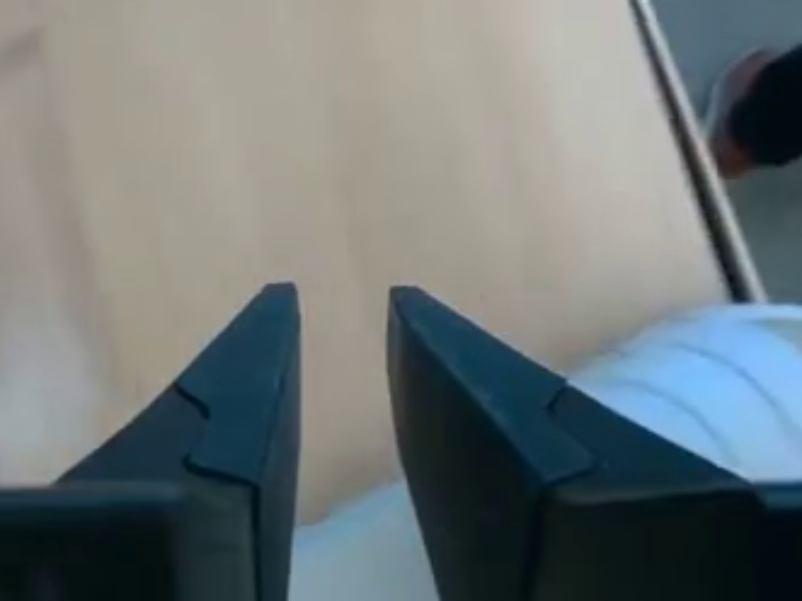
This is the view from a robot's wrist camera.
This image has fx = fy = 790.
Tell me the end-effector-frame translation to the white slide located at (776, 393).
It's 0.114 metres to the right, 0.064 metres down and 0.073 metres forward.

